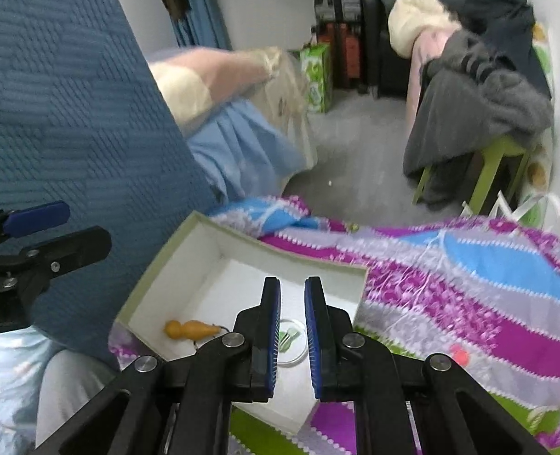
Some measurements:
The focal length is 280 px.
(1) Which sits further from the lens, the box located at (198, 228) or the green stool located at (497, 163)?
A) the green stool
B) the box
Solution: A) the green stool
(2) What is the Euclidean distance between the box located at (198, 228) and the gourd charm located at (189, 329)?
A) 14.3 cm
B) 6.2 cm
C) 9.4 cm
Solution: A) 14.3 cm
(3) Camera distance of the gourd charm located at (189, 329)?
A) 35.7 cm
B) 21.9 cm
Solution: A) 35.7 cm
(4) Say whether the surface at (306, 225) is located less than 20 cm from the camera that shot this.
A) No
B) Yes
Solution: A) No
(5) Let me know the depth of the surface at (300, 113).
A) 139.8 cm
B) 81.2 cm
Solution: B) 81.2 cm
